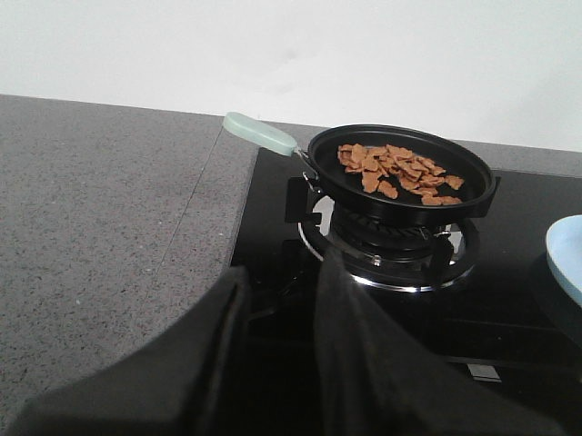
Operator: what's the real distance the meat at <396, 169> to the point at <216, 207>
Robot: 19.1 cm
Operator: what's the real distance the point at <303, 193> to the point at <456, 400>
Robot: 35.2 cm
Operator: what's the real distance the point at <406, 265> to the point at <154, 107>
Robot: 46.8 cm
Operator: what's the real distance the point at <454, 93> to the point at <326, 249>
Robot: 38.1 cm
